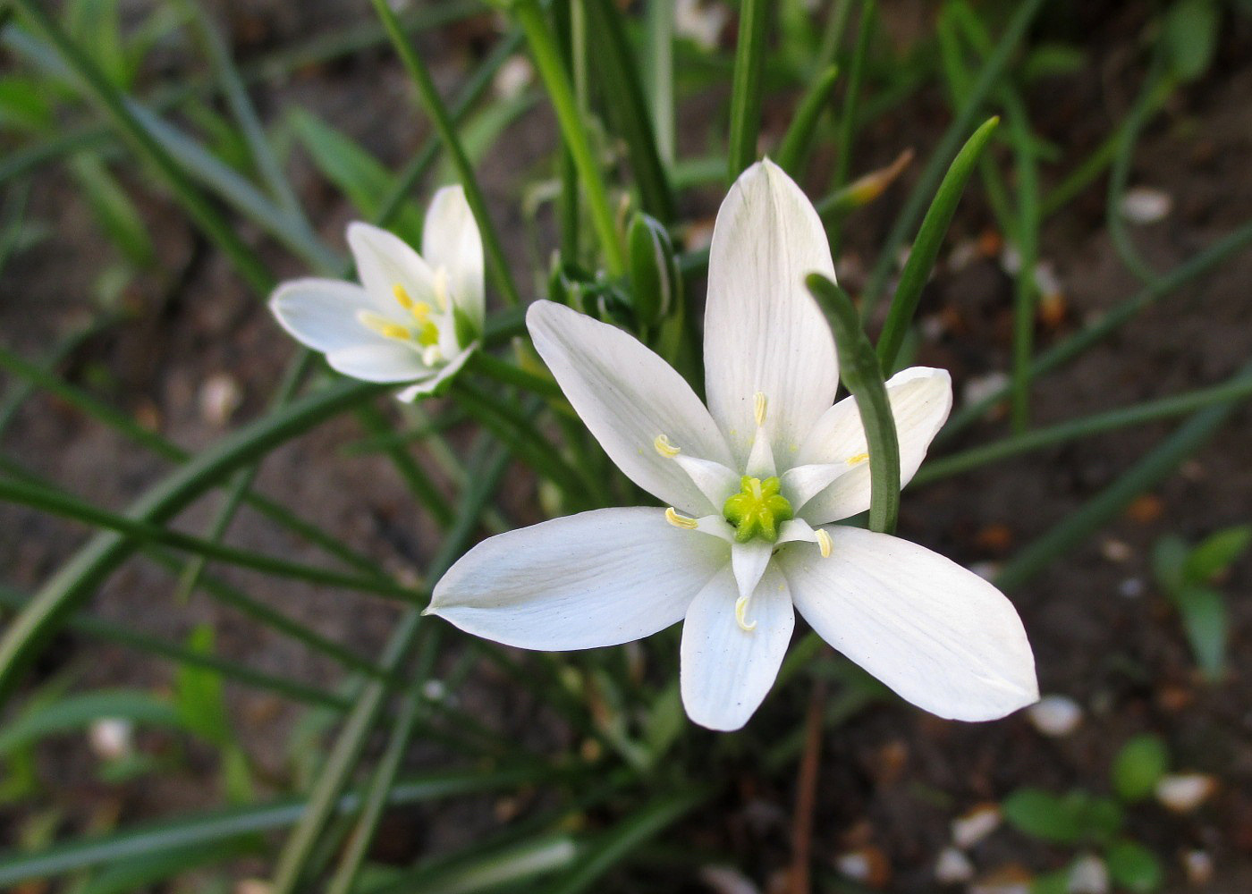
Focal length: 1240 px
the depth at the white star-shaped flower @ (x=745, y=502)?
(A) 22.2 centimeters
(B) 14.0 centimeters
(C) 8.9 centimeters
(D) 35.2 centimeters
-> (C) 8.9 centimeters
What's the distance to the point at (x=566, y=632) from the camera position?
(A) 8.0 centimeters
(B) 15.0 centimeters
(C) 4.3 centimeters
(D) 2.3 centimeters
-> (A) 8.0 centimeters
At what distance from the camera does the point at (x=714, y=435) appear?
(A) 3.1 centimeters
(B) 4.4 centimeters
(C) 6.3 centimeters
(D) 9.1 centimeters
-> (D) 9.1 centimeters
From the camera, how far is the point at (x=764, y=333)?
(A) 8.7 centimeters
(B) 5.9 centimeters
-> (A) 8.7 centimeters
How far apart are the white star-shaped flower @ (x=745, y=502) and the point at (x=757, y=383) in real space, point to point in centimeters?
-> 0.9 centimeters
